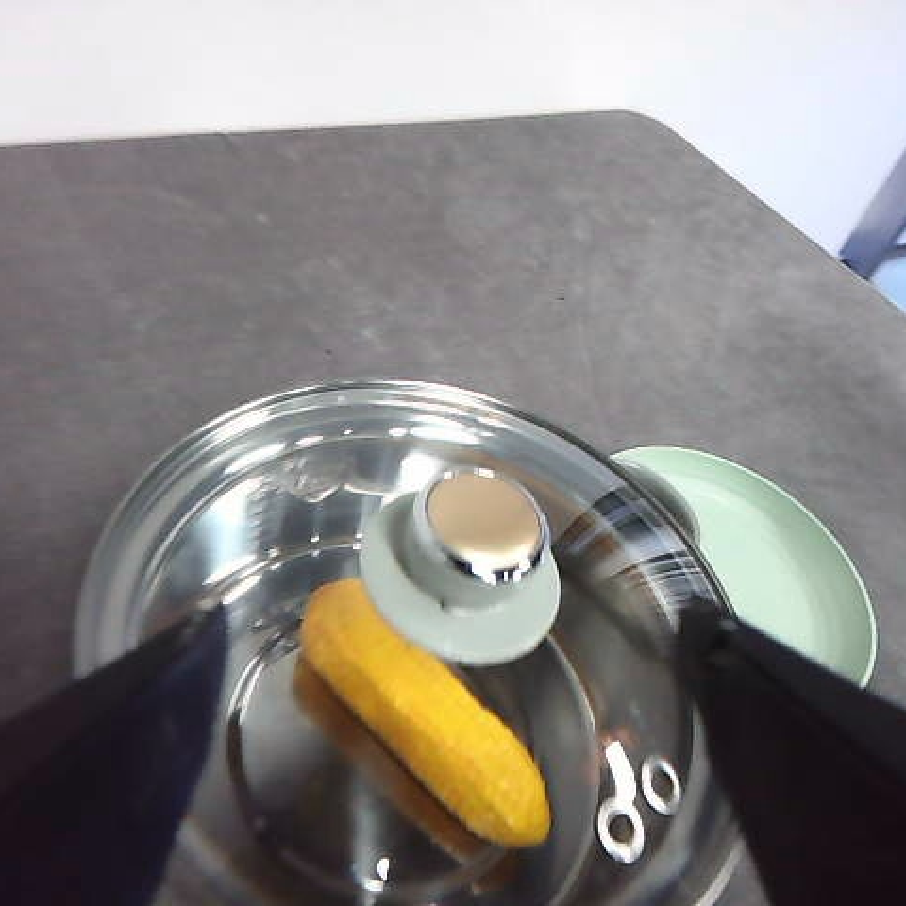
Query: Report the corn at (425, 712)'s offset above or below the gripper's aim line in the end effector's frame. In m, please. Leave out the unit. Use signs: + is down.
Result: 0.133
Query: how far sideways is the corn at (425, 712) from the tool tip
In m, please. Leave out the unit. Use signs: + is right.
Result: -0.012
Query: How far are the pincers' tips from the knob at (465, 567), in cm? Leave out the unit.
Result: 12.8
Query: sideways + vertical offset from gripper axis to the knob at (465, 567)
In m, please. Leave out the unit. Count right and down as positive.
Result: (0.002, 0.052)
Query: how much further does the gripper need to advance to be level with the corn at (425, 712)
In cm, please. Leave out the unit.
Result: 15.5
